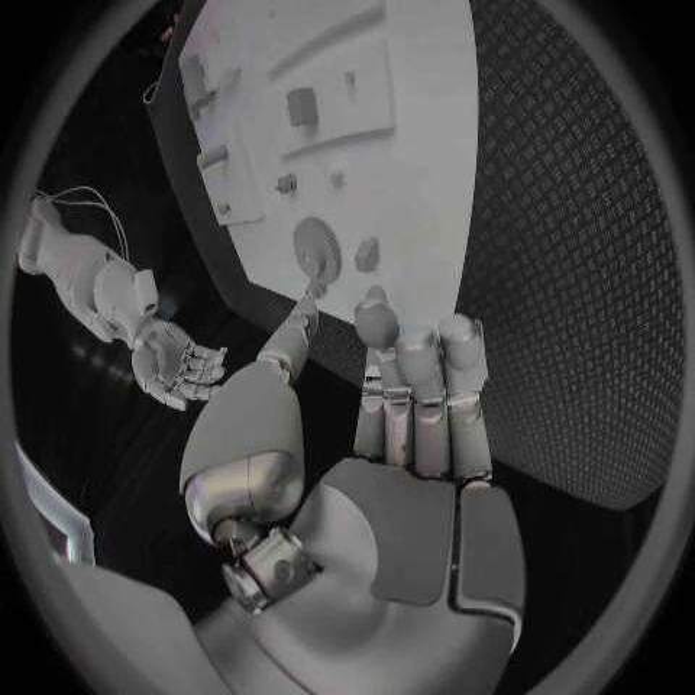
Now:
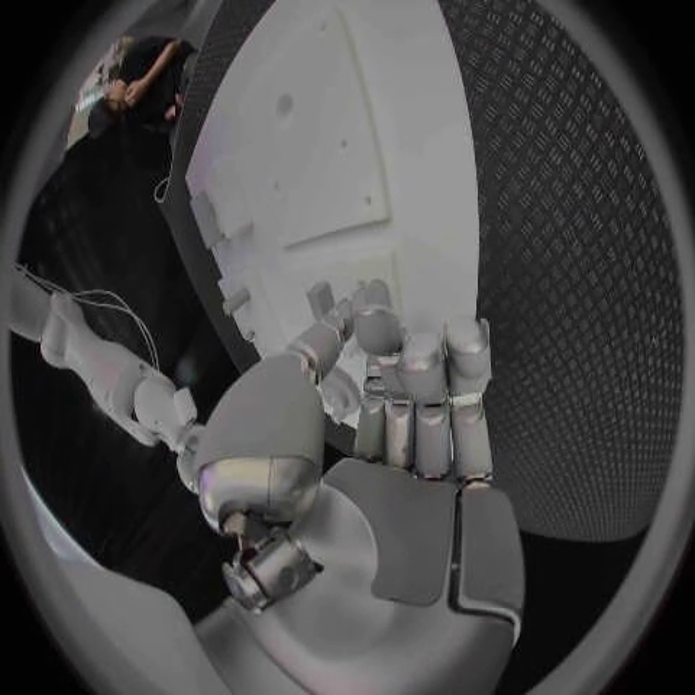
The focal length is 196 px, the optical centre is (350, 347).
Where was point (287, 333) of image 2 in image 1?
[263, 193]
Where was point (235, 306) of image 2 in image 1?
[210, 160]
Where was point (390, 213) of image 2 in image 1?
[385, 10]
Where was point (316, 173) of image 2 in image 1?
out of view
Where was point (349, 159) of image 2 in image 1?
out of view
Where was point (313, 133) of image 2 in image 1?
out of view
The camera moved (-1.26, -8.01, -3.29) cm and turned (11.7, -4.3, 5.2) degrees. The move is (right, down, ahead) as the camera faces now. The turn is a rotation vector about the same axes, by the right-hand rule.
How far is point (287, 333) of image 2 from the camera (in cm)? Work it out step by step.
In image 1: (263, 193)
Lens distortion: too large to triangulate
Depth by eye ≈ 25.7 cm
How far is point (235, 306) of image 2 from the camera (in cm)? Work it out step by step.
In image 1: (210, 160)
Lens distortion: too large to triangulate
Depth by eye ≈ 22.5 cm
